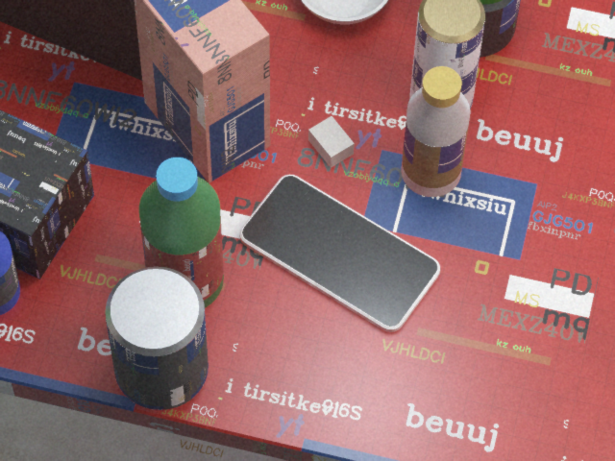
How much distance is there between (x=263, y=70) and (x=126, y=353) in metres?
0.25

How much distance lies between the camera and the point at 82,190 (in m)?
1.76

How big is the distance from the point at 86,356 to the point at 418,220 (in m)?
0.29

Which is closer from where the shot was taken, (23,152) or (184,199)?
(184,199)

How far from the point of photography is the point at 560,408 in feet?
5.63

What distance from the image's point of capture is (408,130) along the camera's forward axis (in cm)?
173.7

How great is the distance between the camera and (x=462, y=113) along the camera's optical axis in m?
1.72

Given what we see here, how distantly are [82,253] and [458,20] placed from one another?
357mm

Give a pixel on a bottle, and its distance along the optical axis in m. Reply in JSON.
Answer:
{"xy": [435, 133], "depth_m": 1.716}

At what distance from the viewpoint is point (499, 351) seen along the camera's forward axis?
1739 millimetres

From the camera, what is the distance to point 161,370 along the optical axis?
164.0cm

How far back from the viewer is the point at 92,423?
2.38m

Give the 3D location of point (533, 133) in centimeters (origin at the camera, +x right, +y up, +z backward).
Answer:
(18.9, 8.2, -183.3)

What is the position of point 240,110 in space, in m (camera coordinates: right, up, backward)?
(-0.053, 0.095, -1.741)

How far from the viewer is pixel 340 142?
180.6 centimetres

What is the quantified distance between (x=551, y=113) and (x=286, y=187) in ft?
0.77

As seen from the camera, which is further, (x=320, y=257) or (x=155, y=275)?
(x=320, y=257)

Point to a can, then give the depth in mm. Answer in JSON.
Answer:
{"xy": [449, 41], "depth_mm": 1719}

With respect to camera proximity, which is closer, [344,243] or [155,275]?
[155,275]
